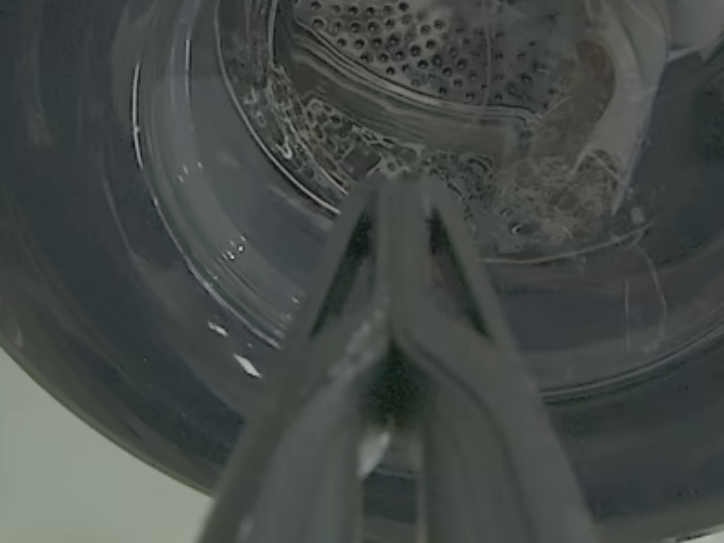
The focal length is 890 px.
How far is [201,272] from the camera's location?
1.440 feet

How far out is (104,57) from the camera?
0.367 meters

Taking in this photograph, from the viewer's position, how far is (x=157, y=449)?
47.5cm

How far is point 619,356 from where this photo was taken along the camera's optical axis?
0.458 metres

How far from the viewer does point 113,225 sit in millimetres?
412

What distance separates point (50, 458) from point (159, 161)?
24.7 centimetres

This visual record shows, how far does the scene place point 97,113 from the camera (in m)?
0.383

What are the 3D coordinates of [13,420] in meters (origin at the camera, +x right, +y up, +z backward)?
(-0.205, -0.087, -0.546)

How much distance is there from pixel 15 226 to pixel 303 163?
0.452 feet

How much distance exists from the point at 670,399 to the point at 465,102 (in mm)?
176

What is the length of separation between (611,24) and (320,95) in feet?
0.456

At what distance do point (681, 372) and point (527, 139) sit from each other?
0.136 m

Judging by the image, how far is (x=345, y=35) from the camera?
0.403 meters

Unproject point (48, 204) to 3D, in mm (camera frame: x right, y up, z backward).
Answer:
(-138, 30, -399)

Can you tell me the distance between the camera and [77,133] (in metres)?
0.384

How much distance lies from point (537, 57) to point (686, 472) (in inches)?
8.57

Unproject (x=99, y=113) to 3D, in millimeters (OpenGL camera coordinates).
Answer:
(-112, 68, -383)

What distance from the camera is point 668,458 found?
447mm
